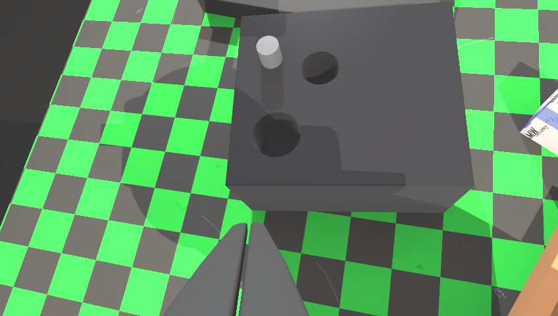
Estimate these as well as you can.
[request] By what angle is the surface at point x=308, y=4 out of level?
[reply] 0 deg
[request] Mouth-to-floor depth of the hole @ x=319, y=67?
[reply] 1.9 cm
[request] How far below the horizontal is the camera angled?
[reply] 68 deg
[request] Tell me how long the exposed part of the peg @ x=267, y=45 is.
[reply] 1.1 cm
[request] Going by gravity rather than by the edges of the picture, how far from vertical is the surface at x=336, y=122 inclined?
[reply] 90 deg
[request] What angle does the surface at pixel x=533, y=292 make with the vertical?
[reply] 1 deg
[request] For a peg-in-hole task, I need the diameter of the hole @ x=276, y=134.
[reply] 2.1 cm
